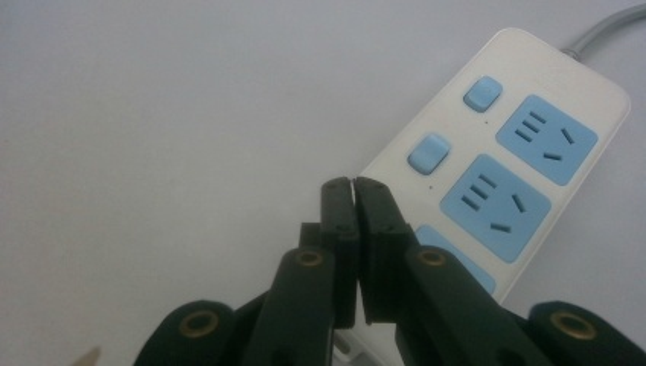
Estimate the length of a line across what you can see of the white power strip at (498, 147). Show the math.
Physical size: about 6.9 cm
Edges: (434, 99), (567, 200)
Size in the image = sqrt((567 - 434)^2 + (200 - 99)^2) = 167 px
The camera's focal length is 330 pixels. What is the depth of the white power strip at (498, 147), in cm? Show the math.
Distance = focal length * physical size / size in the image = 330 * 6.9 / 167 = 13.6 cm
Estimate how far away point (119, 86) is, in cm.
18.6
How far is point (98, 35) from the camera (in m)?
0.199
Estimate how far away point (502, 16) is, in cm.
21.0
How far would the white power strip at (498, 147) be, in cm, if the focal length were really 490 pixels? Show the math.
Distance = focal length * physical size / size in the image = 490 * 6.9 / 167 = 20.2 cm
